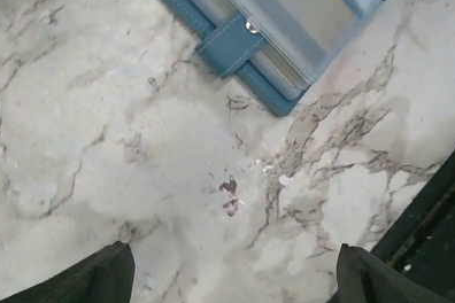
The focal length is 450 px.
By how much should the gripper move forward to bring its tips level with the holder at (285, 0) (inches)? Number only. 6.0
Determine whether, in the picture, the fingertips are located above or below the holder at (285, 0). below
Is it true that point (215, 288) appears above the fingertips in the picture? no
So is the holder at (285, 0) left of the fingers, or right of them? right
